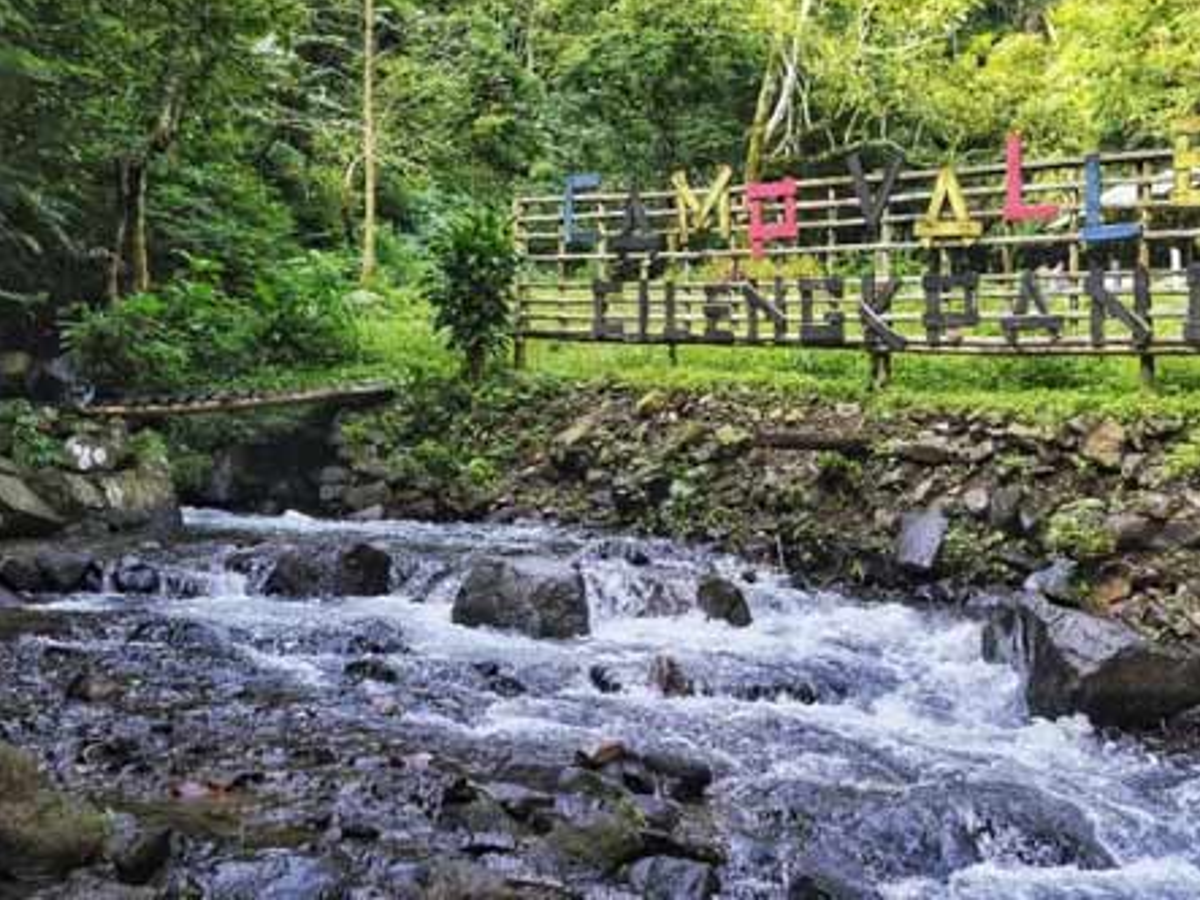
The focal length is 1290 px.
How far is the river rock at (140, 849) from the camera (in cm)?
467.6
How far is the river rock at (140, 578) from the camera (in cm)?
1000.8
